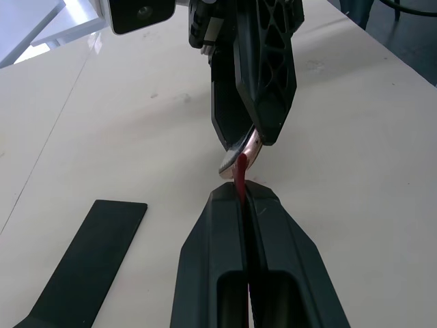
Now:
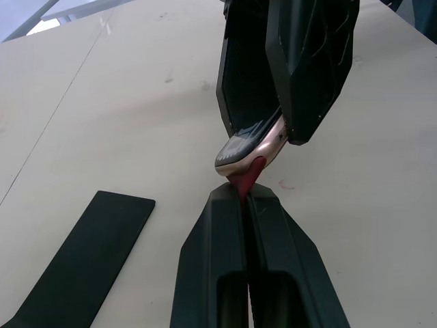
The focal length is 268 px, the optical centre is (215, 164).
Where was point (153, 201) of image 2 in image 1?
[146, 205]
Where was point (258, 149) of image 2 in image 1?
moved
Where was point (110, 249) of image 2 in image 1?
[110, 250]
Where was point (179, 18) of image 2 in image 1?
[162, 36]
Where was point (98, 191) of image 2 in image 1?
[96, 200]
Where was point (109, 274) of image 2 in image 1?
[110, 271]
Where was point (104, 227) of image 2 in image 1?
[103, 231]
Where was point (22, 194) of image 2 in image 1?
[26, 210]
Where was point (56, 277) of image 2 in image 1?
[63, 278]
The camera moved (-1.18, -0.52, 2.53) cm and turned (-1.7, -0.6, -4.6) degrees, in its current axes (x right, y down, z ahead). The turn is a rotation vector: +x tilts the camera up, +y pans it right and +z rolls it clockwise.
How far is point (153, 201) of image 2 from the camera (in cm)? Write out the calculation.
In image 1: (146, 205)
Lens distortion: small
Corrected for the turn = (146, 205) rotated by (1.7, 0.6, 4.6) degrees = (147, 191)
Disparity in y = 191 - 201 = -10 px
Pixels from centre = 191 - 164 = 27 px
Depth = (focal length * move down - pixels from centre * move ahead) / disparity = (268 * (-0.52) - 27 * 2.53) / (-10) = (-139.36 - 68.31) / (-10) = -207.67 / (-10) = 20.8 cm
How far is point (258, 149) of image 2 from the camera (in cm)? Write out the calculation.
In image 1: it moved, so can't triangulate
Depth: about 8.6 cm
